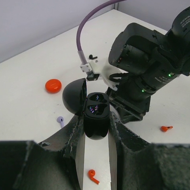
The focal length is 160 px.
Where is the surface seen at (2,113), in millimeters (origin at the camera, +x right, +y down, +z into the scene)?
(-253, 51, 426)

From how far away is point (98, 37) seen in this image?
0.668 metres

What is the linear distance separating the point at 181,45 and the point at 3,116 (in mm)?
441

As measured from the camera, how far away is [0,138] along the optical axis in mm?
381

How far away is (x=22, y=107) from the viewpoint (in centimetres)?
44.0

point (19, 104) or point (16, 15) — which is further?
point (16, 15)

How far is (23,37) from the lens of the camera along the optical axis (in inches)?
23.06

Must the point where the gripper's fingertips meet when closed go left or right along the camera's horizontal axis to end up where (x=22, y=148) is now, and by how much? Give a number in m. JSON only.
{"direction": "left", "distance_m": 0.018}

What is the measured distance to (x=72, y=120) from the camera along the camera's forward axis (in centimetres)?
11.8

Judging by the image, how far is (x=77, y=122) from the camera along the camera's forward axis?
0.110 metres

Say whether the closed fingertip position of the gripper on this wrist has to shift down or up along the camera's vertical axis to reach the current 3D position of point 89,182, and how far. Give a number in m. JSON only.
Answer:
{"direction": "down", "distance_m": 0.166}

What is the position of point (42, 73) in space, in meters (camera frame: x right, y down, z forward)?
(-0.178, -0.071, 0.524)

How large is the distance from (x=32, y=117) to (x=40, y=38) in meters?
0.372

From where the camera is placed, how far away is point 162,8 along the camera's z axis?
71.5 cm

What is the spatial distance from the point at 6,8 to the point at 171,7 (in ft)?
2.179

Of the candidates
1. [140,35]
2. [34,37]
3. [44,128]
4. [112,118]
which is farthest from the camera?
[34,37]

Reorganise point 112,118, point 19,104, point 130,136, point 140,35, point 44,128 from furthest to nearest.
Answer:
point 19,104, point 44,128, point 140,35, point 112,118, point 130,136

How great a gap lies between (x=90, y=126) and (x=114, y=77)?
0.197m

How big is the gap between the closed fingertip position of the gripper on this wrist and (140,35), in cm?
13.3

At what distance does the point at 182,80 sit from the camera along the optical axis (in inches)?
20.36

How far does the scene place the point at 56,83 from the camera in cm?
47.3

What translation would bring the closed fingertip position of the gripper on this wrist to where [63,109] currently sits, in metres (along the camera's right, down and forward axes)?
(-0.091, 0.022, 0.288)

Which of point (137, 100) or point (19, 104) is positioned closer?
point (137, 100)

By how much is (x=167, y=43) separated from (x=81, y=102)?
18.5cm

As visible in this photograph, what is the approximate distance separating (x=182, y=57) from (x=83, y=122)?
7.25 inches

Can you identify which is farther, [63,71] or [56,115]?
[63,71]

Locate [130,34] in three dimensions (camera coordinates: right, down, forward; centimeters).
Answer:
(5.0, -8.5, 21.6)
